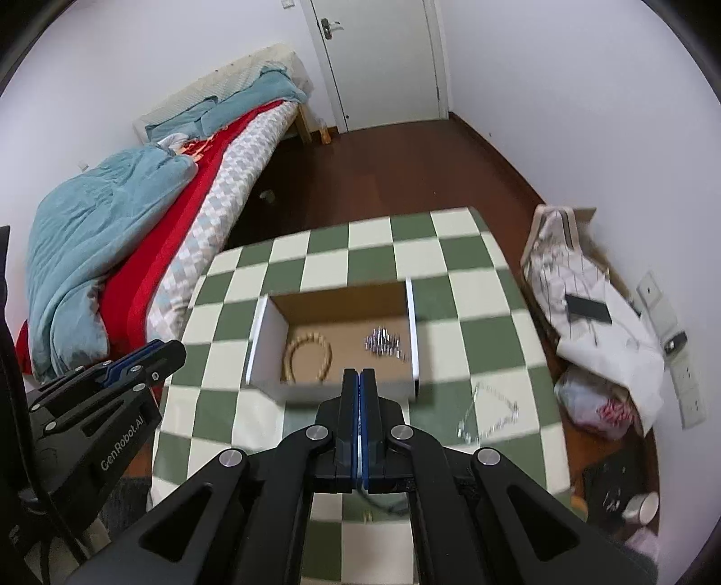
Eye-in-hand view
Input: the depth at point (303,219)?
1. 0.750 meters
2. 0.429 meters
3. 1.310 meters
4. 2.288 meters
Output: 3
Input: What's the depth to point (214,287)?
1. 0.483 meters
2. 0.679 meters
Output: 1
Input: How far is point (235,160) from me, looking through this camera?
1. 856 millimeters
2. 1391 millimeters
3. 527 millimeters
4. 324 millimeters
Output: 1
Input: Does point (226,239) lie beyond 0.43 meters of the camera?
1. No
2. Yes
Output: 2
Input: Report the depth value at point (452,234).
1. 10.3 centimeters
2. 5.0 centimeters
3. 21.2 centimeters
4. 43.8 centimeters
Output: 4
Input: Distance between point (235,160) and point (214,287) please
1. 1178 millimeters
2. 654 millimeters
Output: 2
